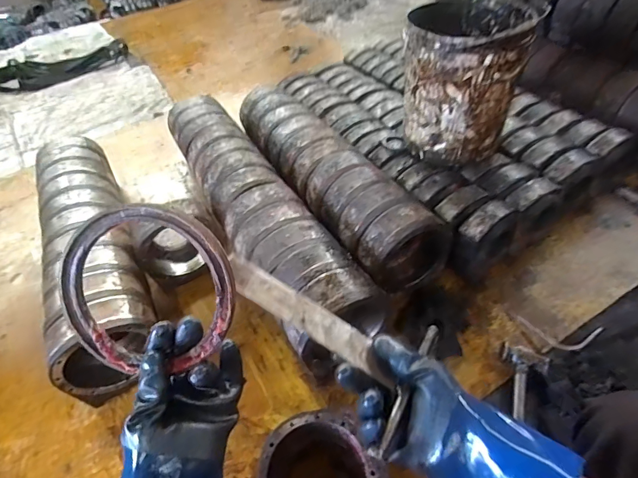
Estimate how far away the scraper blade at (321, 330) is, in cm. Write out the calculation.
Opposite edges: (234, 278), (394, 381)
Real span ≈ 19.8 cm
Span in pixels = √((394 - 234)² + (381 - 278)²) = 190 px
Focal length ≈ 400 px
Depth = focal length · real span / span in pixels = 400 · 19.8 / 190 = 41.7 cm
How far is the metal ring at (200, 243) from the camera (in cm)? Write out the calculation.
Opposite edges: (60, 289), (235, 289)
Real span ≈ 15.6 cm
Span in pixels = 235 - 60 = 175 px
Depth = focal length · real span / span in pixels = 400 · 15.6 / 175 = 35.7 cm
